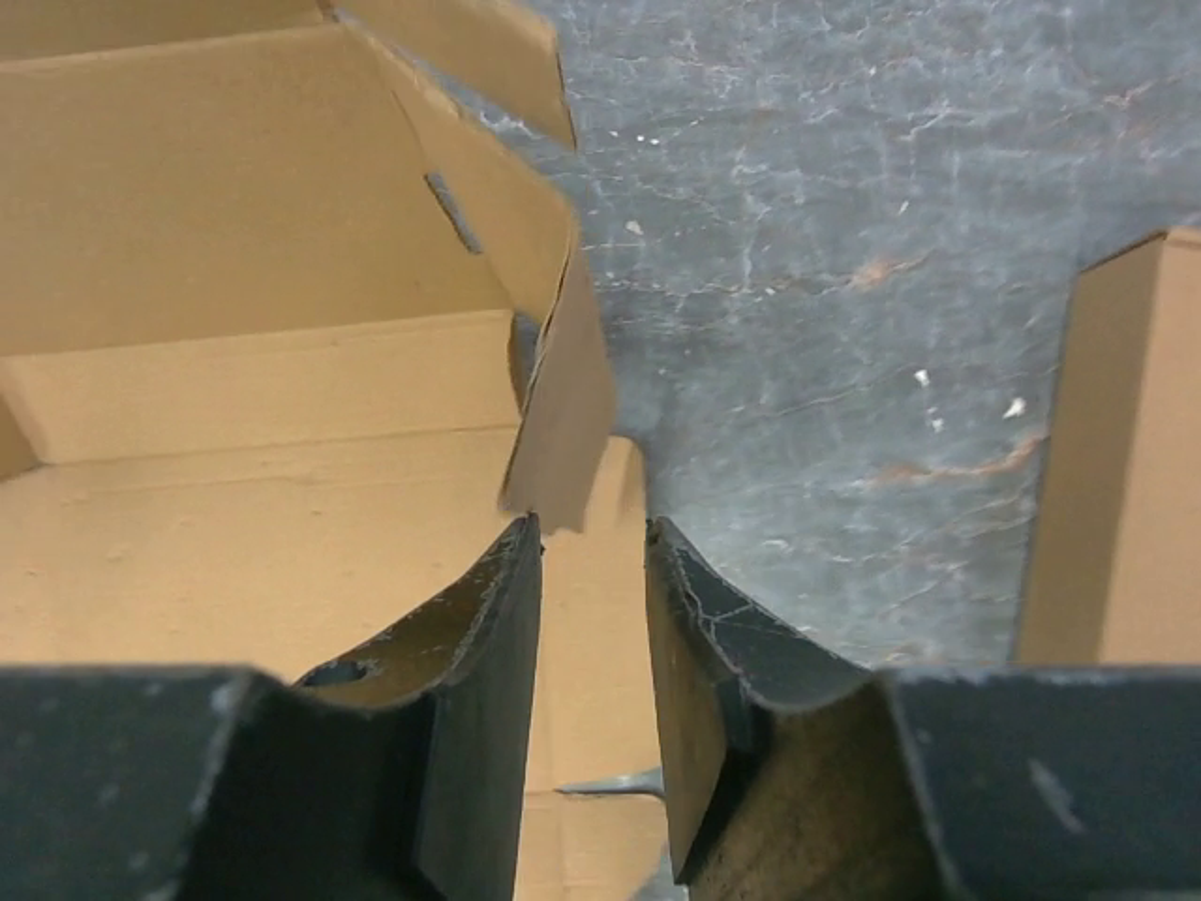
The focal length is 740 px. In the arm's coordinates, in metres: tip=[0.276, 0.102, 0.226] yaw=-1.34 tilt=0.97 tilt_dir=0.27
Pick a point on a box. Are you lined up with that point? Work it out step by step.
Box: pixel (239, 329)
Spot straight below the gripper: (617, 521)
Error right in the picture ~ -0.189 m
Error up in the picture ~ 0.095 m
Picture right, in the arm's axes = (cos(yaw), sin(yaw)) = (cos(-1.34), sin(-1.34)) = (0.229, -0.973)
Picture up, in the arm's axes = (-sin(yaw), cos(yaw)) = (0.973, 0.229)
Move = error right * picture right + error up * picture up = -0.189 * (0.229, -0.973) + 0.095 * (0.973, 0.229) = (0.049, 0.206) m
Goal = tip + move = (0.276, 0.102) + (0.049, 0.206) = (0.325, 0.308) m
Distance to move = sqrt(0.049**2 + 0.206**2) = 0.212 m
Lined up (within 0.02 m)? 0.212 >= 0.02, so no
